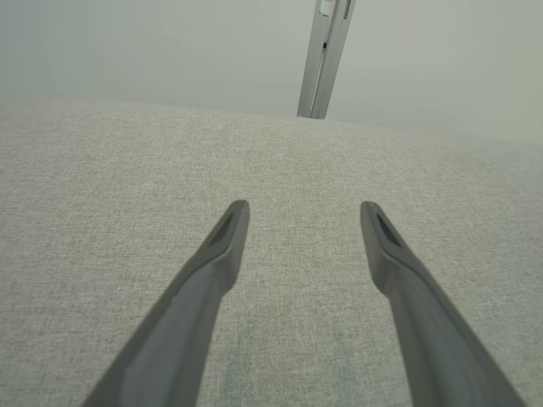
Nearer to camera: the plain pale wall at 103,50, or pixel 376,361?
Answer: Pixel 376,361
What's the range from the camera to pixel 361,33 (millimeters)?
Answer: 568 mm
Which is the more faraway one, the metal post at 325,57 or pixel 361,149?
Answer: The metal post at 325,57
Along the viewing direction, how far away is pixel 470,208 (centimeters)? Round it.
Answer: 25 cm
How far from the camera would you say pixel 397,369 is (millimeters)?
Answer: 142 mm
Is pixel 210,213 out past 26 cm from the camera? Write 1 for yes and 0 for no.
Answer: 0
